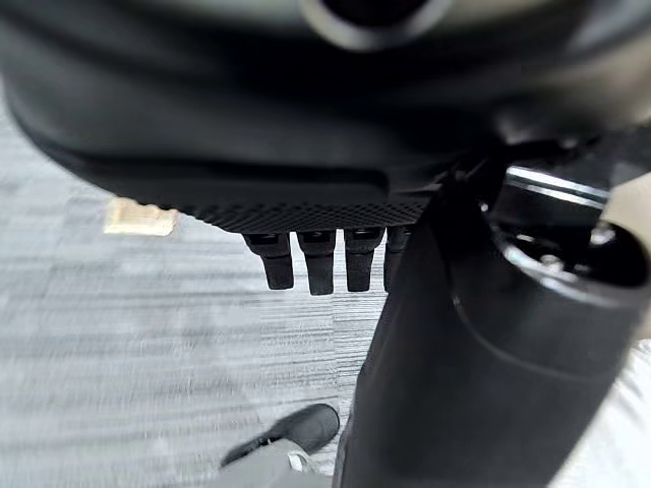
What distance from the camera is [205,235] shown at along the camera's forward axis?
60.7cm

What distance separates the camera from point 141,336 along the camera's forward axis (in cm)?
54.7

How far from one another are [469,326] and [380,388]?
0.027 meters

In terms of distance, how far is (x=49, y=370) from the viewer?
0.510 meters

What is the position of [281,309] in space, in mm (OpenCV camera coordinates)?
(-112, 103, 591)

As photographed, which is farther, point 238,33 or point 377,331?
point 377,331

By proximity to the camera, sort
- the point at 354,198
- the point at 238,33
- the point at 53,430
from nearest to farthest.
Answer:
the point at 238,33 < the point at 354,198 < the point at 53,430

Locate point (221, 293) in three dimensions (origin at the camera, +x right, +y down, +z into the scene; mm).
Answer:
(-224, 71, 584)

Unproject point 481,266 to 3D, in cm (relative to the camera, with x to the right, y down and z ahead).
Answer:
(2.2, 0.2, 4.8)

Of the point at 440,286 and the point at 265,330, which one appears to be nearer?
the point at 440,286

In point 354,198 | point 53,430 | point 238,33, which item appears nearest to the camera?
point 238,33

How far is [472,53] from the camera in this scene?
4.5 centimetres

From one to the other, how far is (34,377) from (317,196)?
69.4 centimetres

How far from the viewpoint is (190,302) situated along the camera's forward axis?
573 millimetres

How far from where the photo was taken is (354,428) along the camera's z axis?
3.08 inches

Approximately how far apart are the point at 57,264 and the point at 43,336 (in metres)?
0.126

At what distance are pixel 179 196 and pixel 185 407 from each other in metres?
0.580

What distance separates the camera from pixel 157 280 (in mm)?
575

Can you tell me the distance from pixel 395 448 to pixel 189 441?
590 millimetres

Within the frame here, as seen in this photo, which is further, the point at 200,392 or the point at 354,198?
the point at 200,392

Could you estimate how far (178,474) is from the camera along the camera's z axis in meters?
0.501

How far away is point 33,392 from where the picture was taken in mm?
496

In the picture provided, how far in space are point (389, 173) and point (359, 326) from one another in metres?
0.570
